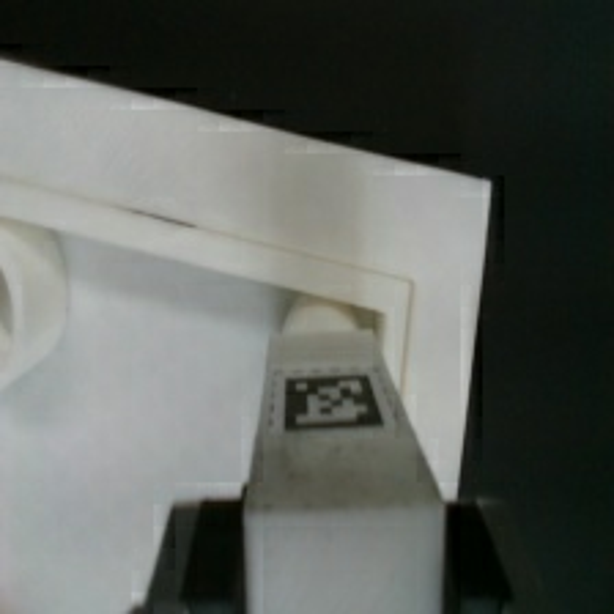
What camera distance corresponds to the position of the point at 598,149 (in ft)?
0.520

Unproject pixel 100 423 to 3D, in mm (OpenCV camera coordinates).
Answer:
(-84, 27, 173)

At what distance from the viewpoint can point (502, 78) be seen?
15.7 cm

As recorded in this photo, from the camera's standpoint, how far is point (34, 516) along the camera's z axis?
0.583 feet

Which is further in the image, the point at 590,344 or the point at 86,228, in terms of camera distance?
the point at 590,344

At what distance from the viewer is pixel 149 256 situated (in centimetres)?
16.6

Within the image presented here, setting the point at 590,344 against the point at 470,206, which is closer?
the point at 470,206

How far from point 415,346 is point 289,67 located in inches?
2.87

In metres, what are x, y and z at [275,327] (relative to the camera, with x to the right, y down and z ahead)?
(-0.014, 0.006, 0.167)

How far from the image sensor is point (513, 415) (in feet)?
0.556

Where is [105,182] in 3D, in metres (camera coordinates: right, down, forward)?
(-0.064, -0.021, 0.136)

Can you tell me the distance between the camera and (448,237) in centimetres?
13.5

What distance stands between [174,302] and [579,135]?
0.508ft

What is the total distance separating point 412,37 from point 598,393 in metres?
0.105

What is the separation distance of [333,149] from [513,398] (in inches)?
3.67

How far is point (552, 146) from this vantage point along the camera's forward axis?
0.159 meters

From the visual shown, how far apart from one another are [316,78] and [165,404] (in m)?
0.092

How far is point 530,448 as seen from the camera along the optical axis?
0.170 m

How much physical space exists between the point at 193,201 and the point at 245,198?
0.054 feet

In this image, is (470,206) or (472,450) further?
(472,450)

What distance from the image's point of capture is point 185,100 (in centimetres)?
16.1
